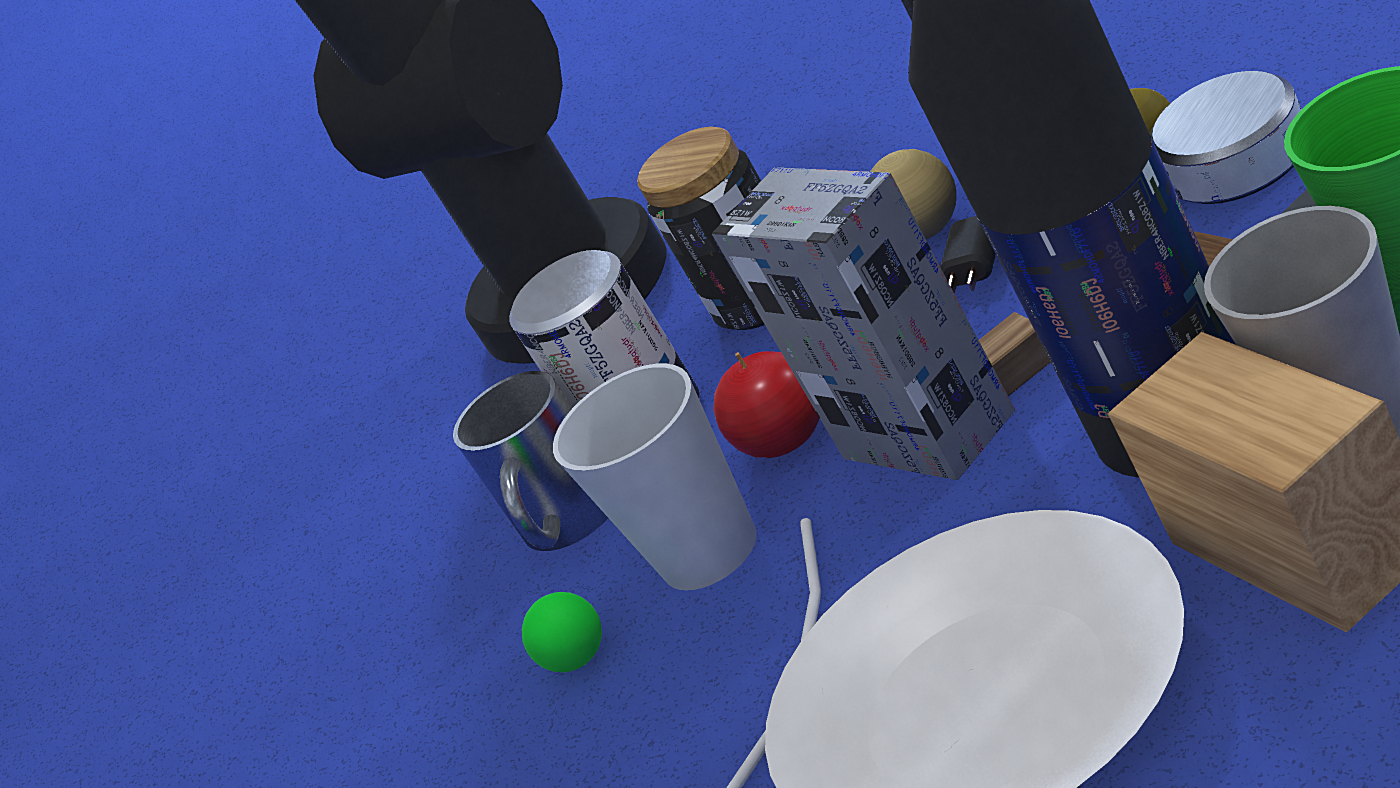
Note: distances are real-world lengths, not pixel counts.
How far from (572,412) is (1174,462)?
35.4cm

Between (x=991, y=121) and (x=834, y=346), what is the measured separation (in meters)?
0.20

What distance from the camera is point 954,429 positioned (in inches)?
45.85

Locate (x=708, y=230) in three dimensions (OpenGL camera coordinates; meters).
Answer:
(0.005, 0.098, -1.343)

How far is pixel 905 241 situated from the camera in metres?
1.13

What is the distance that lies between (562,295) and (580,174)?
0.41 m

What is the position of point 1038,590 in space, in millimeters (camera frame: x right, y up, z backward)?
(161, -93, -1064)

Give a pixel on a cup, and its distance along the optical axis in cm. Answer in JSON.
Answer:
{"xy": [661, 478], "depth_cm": 115.6}

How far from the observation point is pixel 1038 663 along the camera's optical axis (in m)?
1.03

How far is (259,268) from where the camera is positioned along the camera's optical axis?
1.84m

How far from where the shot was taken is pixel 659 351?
4.321ft

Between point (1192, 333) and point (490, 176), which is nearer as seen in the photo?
point (1192, 333)

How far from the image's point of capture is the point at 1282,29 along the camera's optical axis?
1.36m

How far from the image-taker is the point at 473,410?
1.31 meters

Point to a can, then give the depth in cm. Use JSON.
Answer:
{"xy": [1227, 136], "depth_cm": 123.5}

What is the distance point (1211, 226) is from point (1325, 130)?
6.42 inches

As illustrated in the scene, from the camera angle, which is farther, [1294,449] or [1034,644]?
[1034,644]

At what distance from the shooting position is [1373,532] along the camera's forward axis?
0.95 meters

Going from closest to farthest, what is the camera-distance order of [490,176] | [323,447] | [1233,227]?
[1233,227] < [490,176] < [323,447]
